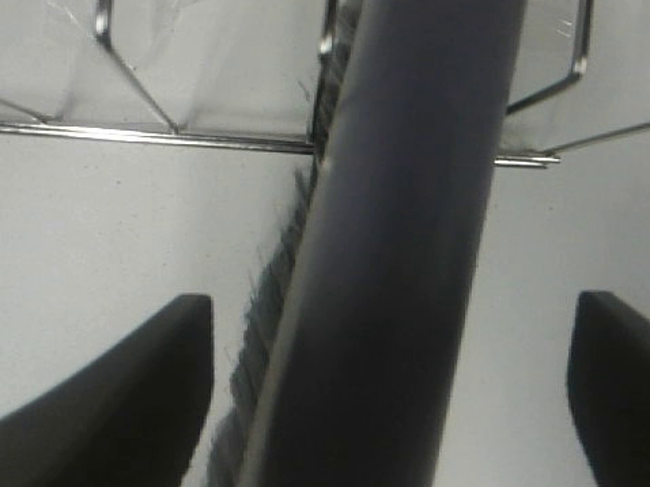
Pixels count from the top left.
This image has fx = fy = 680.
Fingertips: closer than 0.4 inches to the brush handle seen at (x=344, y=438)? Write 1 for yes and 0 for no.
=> 0
